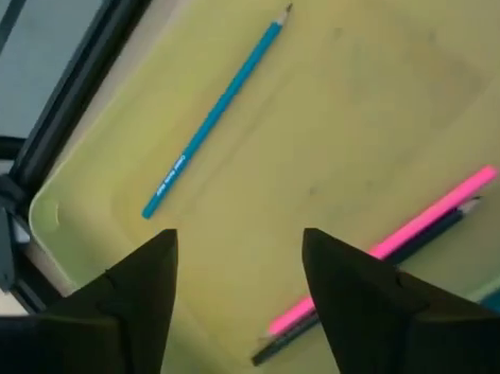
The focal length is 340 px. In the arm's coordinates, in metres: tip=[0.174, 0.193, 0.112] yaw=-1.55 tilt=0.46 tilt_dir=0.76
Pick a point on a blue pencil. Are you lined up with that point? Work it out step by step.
Blue pencil: at (213, 110)
Going straight down, the gripper lands at: (286, 211)
Offset right in the image ≈ -0.049 m
Offset up in the image ≈ 0.070 m
Image right, in the arm's axes = (cos(yaw), sin(yaw)) = (cos(-1.55), sin(-1.55)) = (0.021, -1.000)
Image up, in the arm's axes = (-sin(yaw), cos(yaw)) = (1.000, 0.021)
Move = offset right × image right + offset up × image up = -0.049 × (0.021, -1.000) + 0.070 × (1.000, 0.021) = (0.069, 0.050) m
New position = tip + move = (0.174, 0.193) + (0.069, 0.050) = (0.243, 0.243) m
Distance to move = √(0.069² + 0.050²) = 0.085 m
Lined up (within 0.02 m)? 0.085 ≥ 0.02, so no
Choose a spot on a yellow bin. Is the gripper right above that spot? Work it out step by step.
Yellow bin: at (367, 110)
Going straight down, the gripper lands at: (286, 211)
Offset right in the image ≈ 0.049 m
Offset up in the image ≈ 0.063 m
Image right, in the arm's axes = (cos(yaw), sin(yaw)) = (cos(-1.55), sin(-1.55)) = (0.021, -1.000)
Image up, in the arm's axes = (-sin(yaw), cos(yaw)) = (1.000, 0.021)
Move = offset right × image right + offset up × image up = 0.049 × (0.021, -1.000) + 0.063 × (1.000, 0.021) = (0.064, -0.048) m
New position = tip + move = (0.174, 0.193) + (0.064, -0.048) = (0.238, 0.145) m
Distance to move = √(0.064² + (-0.048)²) = 0.080 m
Lined up (within 0.02 m)? 0.080 ≥ 0.02, so no
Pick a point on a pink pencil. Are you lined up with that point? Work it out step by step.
Pink pencil: at (431, 219)
Going straight down, the gripper lands at: (286, 211)
Offset right in the image ≈ 0.083 m
Offset up in the image ≈ -0.002 m
Image right, in the arm's axes = (cos(yaw), sin(yaw)) = (cos(-1.55), sin(-1.55)) = (0.021, -1.000)
Image up, in the arm's axes = (-sin(yaw), cos(yaw)) = (1.000, 0.021)
Move = offset right × image right + offset up × image up = 0.083 × (0.021, -1.000) + (-0.002) × (1.000, 0.021) = (0.000, -0.083) m
New position = tip + move = (0.174, 0.193) + (0.000, -0.083) = (0.174, 0.110) m
Distance to move = √(0.000² + (-0.083)²) = 0.083 m
Lined up (within 0.02 m)? 0.083 ≥ 0.02, so no
